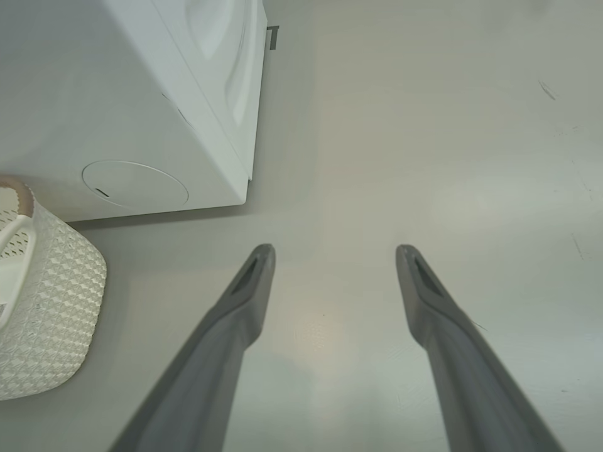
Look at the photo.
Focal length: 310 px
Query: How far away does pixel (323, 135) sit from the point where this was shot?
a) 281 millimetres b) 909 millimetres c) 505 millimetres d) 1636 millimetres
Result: c
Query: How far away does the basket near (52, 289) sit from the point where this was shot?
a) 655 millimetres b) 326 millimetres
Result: b
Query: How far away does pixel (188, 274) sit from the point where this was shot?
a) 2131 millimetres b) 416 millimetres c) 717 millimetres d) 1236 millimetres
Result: b
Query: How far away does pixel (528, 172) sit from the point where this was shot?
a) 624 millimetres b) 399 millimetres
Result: b
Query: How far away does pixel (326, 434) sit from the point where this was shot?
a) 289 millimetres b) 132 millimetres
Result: a
